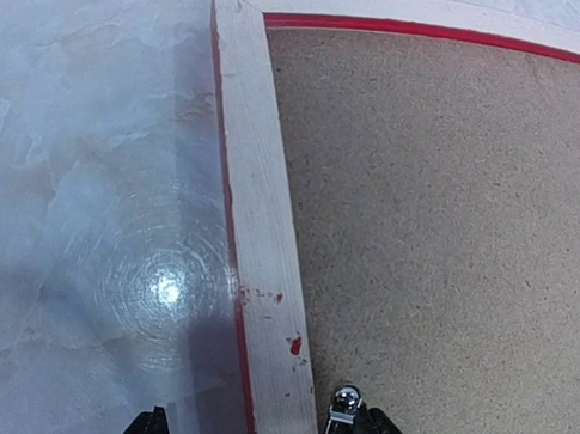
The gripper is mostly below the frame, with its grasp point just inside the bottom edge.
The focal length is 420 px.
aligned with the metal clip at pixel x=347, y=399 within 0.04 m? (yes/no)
Yes
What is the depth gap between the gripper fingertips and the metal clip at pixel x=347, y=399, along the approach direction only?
1.0 cm
